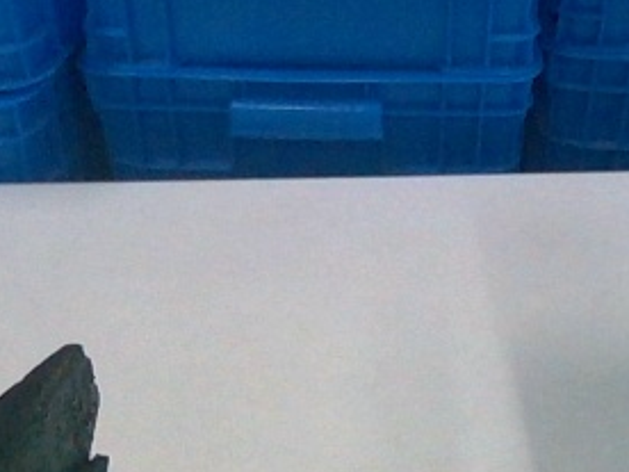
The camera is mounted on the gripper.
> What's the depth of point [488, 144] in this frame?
Around 63.8cm.
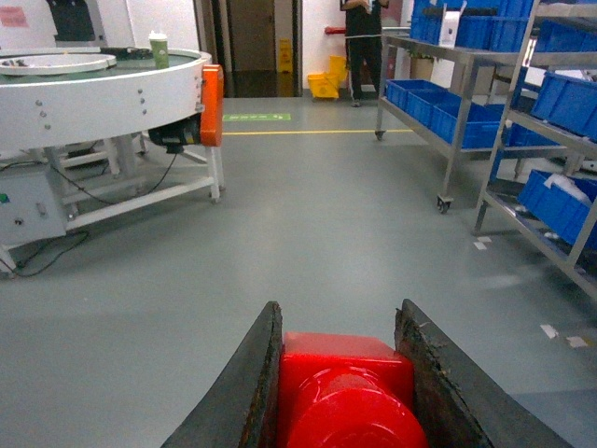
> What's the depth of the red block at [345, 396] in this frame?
Around 7.1cm.
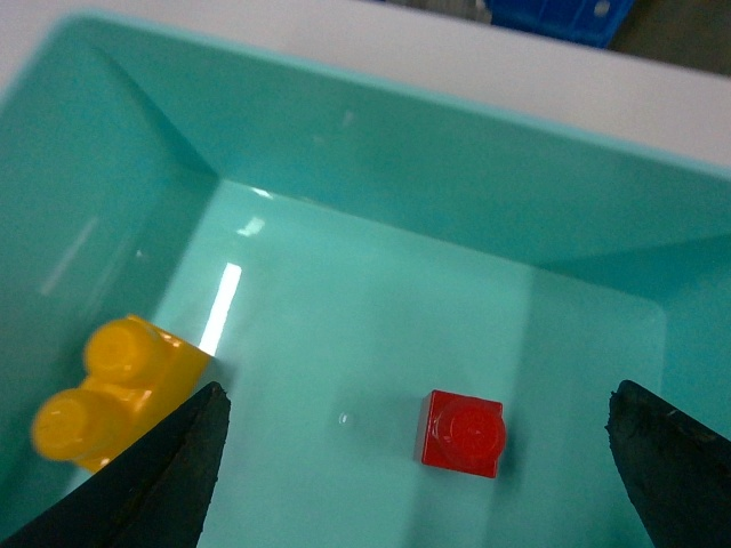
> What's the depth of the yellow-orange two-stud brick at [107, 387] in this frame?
Around 18.9cm.
